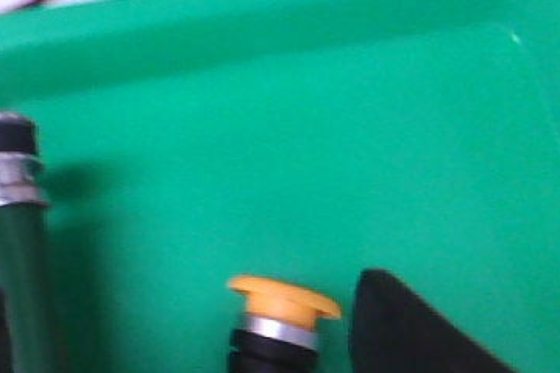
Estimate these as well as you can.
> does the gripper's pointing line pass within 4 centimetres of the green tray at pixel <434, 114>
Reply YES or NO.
NO
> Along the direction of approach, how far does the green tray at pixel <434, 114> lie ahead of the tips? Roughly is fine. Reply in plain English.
The axial distance from the jaws to the green tray at pixel <434, 114> is 7 inches.
